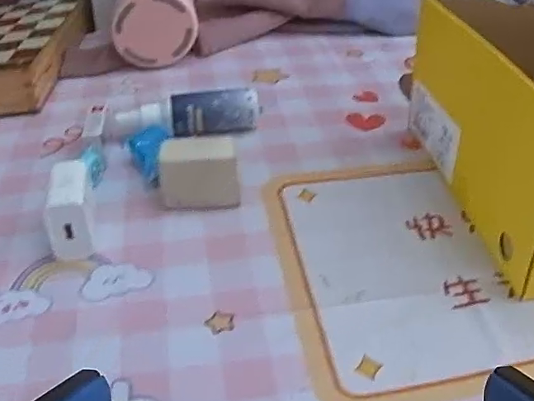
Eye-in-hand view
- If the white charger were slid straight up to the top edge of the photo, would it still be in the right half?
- No.
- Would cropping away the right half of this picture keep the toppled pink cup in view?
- Yes.
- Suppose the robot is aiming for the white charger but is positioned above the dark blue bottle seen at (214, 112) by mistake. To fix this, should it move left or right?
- Left.
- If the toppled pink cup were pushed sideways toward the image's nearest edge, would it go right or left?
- Left.
